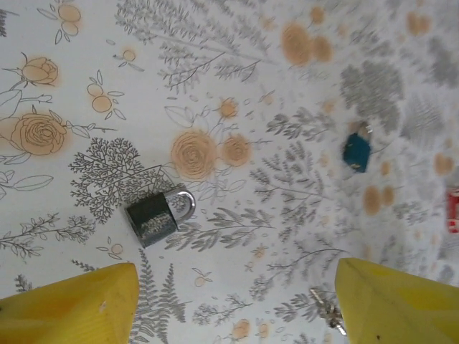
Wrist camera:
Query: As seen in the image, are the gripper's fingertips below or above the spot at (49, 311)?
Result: Above
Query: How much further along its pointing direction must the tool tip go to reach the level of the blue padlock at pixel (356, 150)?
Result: 24.2 centimetres
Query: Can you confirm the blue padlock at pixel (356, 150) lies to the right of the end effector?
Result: Yep
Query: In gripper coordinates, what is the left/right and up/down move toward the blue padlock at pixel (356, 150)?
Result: Right 14.7 centimetres, down 5.0 centimetres
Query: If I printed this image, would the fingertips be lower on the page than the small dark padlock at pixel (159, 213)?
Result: Yep
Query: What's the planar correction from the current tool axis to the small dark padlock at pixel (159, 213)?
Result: Left 5.4 centimetres, down 4.2 centimetres
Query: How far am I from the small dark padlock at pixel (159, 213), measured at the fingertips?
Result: 11.9 centimetres
